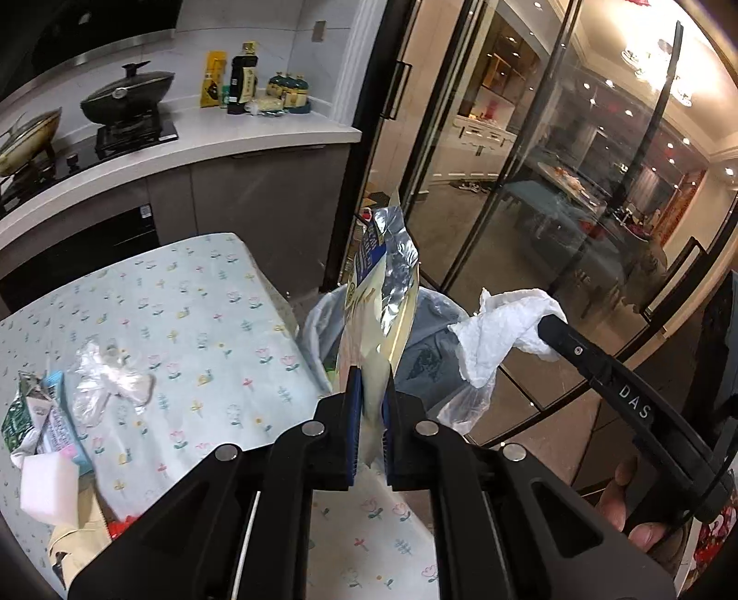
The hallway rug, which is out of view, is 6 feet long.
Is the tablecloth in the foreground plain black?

No, it isn't.

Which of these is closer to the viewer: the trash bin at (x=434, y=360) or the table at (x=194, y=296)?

table

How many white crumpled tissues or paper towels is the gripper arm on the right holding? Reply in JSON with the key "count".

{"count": 1}

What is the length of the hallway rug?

6 feet

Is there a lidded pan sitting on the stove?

Yes, there is.

